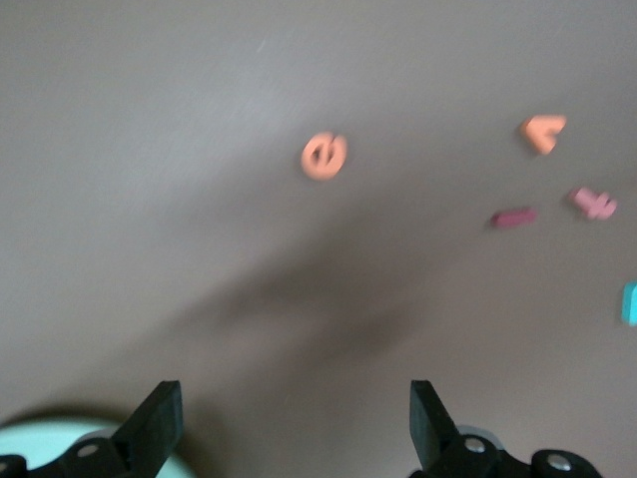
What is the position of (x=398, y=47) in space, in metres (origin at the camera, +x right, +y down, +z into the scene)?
(0.049, -0.117, 0.236)

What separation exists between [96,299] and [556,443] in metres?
0.37

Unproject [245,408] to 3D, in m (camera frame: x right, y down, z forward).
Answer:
(-0.052, 0.121, 0.274)

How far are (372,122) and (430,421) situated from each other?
0.18m

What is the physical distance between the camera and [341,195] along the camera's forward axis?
0.25 meters

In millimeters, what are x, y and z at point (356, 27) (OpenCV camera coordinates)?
(23, -127, 231)

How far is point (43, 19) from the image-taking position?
21.1 centimetres

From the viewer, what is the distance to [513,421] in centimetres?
30.5

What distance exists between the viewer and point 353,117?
0.793 ft

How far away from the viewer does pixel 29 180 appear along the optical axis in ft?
0.74

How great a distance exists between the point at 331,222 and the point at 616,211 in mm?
210

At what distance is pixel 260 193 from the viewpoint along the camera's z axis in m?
0.24

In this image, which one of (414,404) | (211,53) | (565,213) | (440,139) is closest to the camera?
(414,404)

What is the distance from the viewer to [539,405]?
30.5 cm

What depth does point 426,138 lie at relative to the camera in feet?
0.82

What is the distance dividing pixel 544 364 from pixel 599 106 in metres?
0.19

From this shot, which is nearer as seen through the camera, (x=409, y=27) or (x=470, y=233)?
(x=409, y=27)

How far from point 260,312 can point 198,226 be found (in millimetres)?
70

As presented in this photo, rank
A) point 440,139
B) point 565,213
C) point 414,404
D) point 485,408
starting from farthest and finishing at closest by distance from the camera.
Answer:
point 485,408
point 565,213
point 440,139
point 414,404

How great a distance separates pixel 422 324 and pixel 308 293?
3.43 inches

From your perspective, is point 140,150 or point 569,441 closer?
point 140,150

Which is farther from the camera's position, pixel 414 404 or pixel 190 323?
pixel 190 323

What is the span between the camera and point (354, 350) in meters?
0.28
